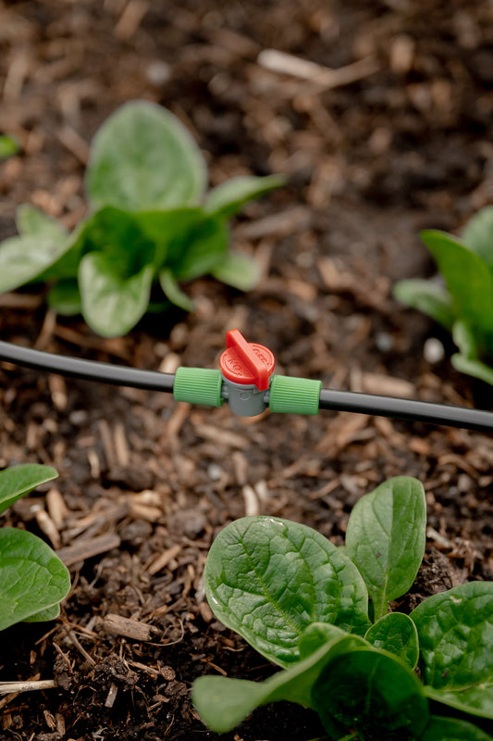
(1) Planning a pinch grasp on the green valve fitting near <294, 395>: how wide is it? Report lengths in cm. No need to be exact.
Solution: 1
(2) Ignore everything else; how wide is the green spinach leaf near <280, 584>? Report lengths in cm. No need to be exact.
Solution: 4
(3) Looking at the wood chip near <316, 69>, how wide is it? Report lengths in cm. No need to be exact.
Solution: 1
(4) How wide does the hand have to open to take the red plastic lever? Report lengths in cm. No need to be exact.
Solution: 2
